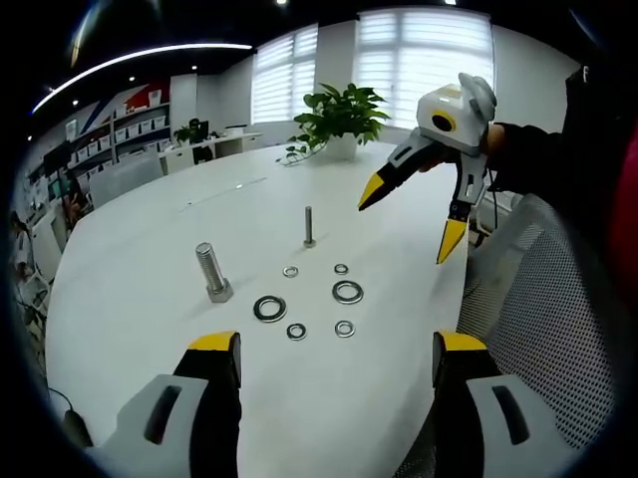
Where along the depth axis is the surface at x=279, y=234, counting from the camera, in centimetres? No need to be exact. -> Roughly 34 cm.
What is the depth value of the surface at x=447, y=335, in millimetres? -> 93 mm.
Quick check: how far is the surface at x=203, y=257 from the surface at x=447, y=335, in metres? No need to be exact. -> That's roughly 0.21 m.
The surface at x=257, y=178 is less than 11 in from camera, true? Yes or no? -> No
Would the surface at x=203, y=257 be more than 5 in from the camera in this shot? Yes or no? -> Yes
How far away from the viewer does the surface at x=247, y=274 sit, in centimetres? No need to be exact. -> I'd estimate 25 cm.
